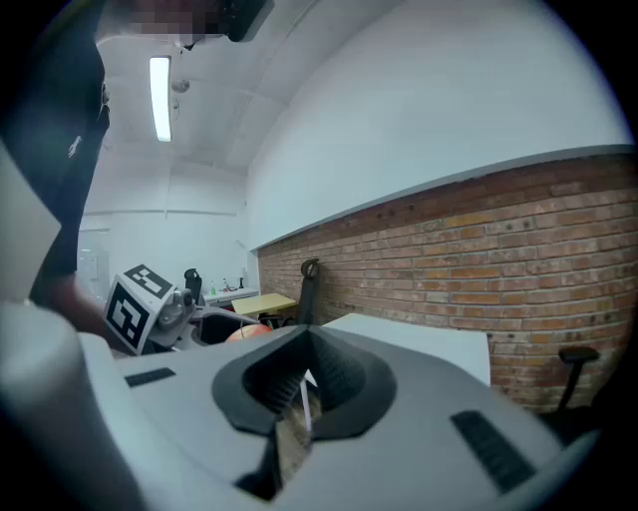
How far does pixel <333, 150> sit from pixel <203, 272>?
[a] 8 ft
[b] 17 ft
[a]

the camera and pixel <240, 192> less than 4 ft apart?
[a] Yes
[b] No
[b]

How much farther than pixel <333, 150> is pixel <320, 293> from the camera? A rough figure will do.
1 ft.

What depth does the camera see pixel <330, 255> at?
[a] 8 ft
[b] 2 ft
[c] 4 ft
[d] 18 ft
[c]

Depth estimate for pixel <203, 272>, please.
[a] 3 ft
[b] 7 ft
[b]

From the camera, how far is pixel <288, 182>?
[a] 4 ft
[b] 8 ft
[a]

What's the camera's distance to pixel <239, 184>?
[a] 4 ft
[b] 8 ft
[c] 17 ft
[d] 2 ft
[b]

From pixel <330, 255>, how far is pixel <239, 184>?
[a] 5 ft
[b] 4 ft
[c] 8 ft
[c]

